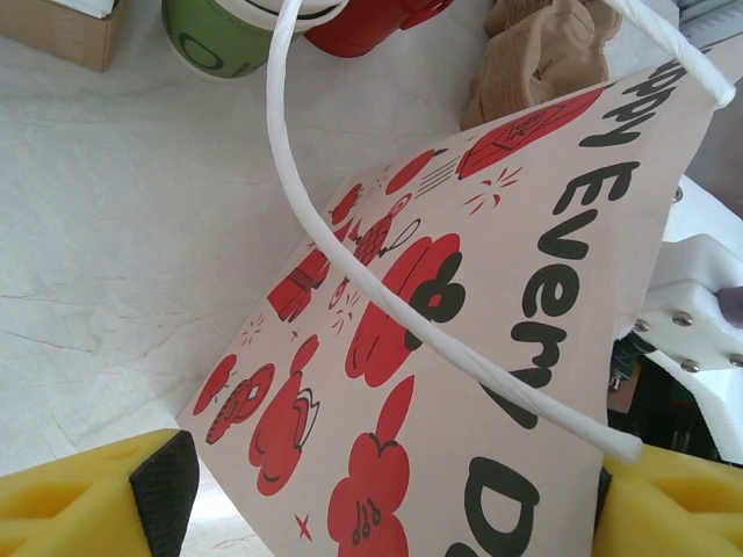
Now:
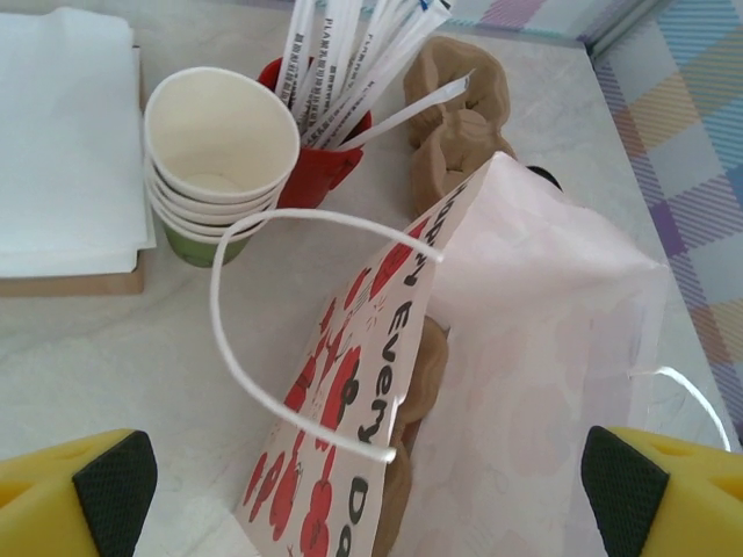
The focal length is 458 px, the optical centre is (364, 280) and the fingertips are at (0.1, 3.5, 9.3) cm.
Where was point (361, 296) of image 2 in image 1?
[432, 176]
